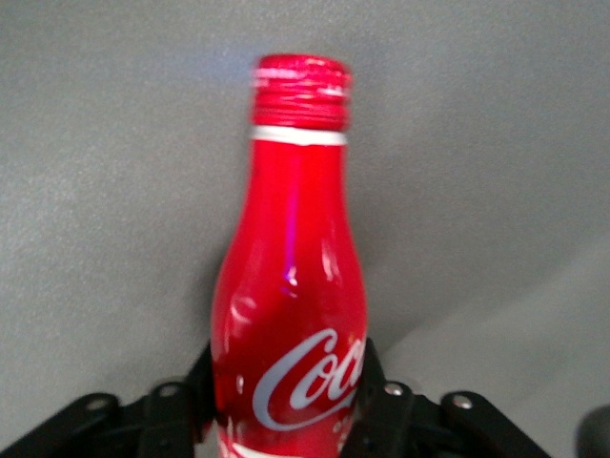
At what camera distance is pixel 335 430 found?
12.0 centimetres

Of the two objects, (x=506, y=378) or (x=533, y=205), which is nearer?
(x=533, y=205)

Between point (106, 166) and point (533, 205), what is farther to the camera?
point (533, 205)

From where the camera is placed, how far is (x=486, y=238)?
0.155 meters

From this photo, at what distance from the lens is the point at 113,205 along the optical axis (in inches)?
5.19

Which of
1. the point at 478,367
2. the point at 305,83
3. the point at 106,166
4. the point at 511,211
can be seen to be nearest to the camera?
the point at 305,83

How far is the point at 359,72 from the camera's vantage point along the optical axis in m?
0.130

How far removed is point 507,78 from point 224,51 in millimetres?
104

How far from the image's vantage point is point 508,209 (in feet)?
0.499

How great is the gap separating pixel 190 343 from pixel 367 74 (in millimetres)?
125

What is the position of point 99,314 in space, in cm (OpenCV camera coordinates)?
(-8.2, 3.3, 14.3)

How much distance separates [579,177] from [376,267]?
93 millimetres

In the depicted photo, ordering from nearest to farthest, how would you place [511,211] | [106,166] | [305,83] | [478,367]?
1. [305,83]
2. [106,166]
3. [511,211]
4. [478,367]

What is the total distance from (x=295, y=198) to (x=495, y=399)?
152 mm

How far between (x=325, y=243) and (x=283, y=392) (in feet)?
0.152

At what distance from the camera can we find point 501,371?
17.7cm

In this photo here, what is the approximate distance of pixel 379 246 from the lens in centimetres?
14.9

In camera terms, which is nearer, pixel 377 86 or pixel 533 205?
pixel 377 86

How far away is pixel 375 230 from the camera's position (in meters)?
0.147

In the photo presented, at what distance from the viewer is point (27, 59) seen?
0.116 m

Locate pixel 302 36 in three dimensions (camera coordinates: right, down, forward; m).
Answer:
(-0.002, -0.065, 0.124)

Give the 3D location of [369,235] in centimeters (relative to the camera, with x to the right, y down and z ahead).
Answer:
(2.4, 0.2, 14.7)

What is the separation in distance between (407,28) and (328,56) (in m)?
0.030
